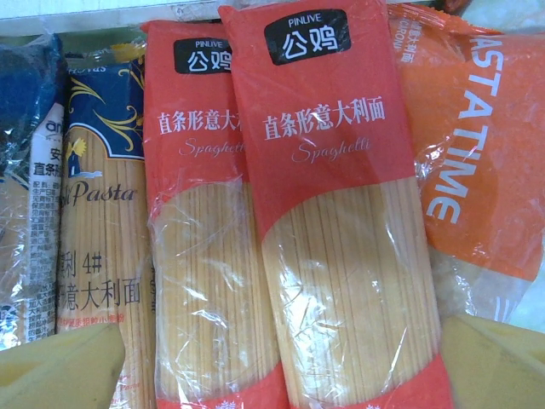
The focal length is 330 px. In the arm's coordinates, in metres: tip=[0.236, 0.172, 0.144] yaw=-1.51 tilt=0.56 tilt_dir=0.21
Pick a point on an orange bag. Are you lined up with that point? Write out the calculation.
Orange bag: pixel (477, 153)
Going straight down, the gripper lands at: (295, 294)
Error right in the picture ~ 0.095 m
Error up in the picture ~ 0.068 m
Picture right, in the arm's axes = (cos(yaw), sin(yaw)) = (cos(-1.51), sin(-1.51)) = (0.061, -0.998)
Picture up, in the arm's axes = (-sin(yaw), cos(yaw)) = (0.998, 0.061)
Move = error right * picture right + error up * picture up = 0.095 * (0.061, -0.998) + 0.068 * (0.998, 0.061) = (0.074, -0.091) m
New position = tip + move = (0.236, 0.172) + (0.074, -0.091) = (0.310, 0.081) m
Distance to move = sqrt(0.074**2 + (-0.091)**2) = 0.117 m
Lined up (within 0.02 m)? 0.117 >= 0.02, so no
